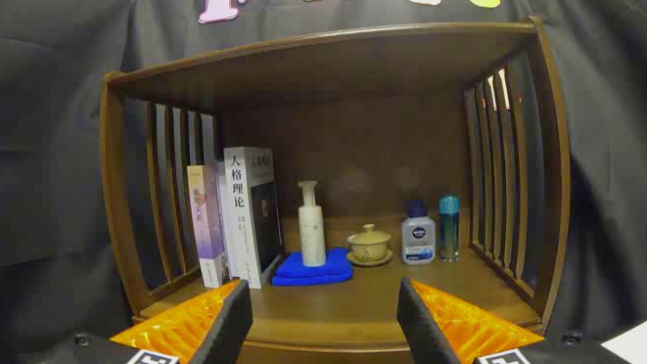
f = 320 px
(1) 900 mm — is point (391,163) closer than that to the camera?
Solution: yes
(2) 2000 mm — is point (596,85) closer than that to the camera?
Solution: yes
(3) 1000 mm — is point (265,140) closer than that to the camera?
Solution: yes
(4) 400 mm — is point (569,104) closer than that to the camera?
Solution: no
